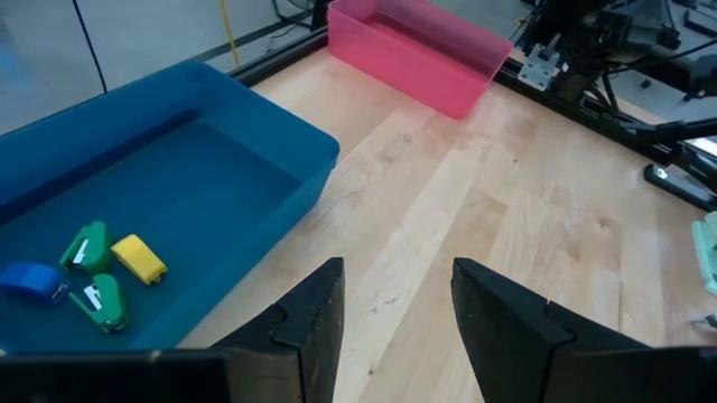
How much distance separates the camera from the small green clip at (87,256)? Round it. Approximately 26 cm
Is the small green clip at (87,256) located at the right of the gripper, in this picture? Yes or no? No
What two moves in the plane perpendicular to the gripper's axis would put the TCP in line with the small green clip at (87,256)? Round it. 21 cm to the left and 7 cm down
